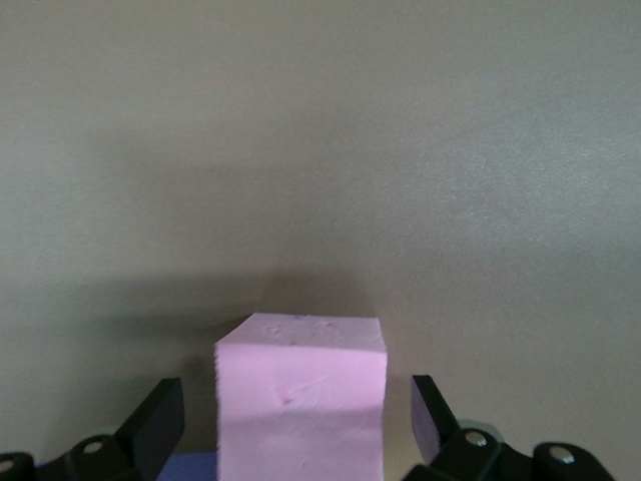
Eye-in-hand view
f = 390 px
**Question:** How far should the fingers shift up or down, in the wrist frame, to be in line with the pink cube in centimeters? Just the number. Use signs: + is up.
**Answer:** +1.6

**Question:** How much lateral travel brings the tool tip in line with the pink cube in centimeters? Just the number. Use signs: + is left.
**Answer:** -0.3

**Question:** From the camera, how far is the pink cube in centimeters? Just the number.
**Answer:** 13.4

